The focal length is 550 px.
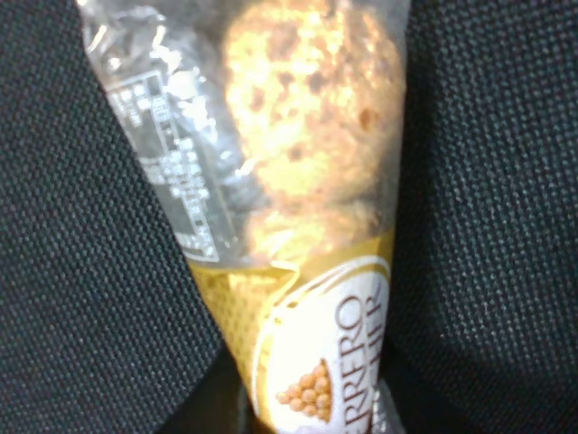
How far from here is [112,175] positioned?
0.124m

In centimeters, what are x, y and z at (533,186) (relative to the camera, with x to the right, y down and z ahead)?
(5.1, -0.7, 11.7)

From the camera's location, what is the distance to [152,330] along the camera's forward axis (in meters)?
0.134

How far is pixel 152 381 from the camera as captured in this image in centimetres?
13.8

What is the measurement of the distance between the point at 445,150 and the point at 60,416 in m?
0.116

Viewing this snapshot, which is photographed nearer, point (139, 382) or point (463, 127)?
point (463, 127)

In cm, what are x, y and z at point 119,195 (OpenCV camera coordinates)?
(-3.9, -0.5, 12.5)

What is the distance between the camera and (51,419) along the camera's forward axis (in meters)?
0.143

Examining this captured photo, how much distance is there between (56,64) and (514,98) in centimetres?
9.5

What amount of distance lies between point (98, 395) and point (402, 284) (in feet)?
0.265

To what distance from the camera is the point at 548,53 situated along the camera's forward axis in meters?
0.110

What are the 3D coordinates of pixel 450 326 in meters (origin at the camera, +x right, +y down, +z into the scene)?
(0.037, 0.025, 0.128)

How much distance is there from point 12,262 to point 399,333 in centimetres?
9.3

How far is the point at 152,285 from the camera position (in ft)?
0.428

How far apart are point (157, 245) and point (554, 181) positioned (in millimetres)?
88

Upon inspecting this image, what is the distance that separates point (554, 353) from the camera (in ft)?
0.420

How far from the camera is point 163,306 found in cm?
13.2

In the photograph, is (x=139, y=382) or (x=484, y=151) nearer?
(x=484, y=151)

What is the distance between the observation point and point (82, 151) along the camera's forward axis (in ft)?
0.402

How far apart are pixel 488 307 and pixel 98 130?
9.5cm
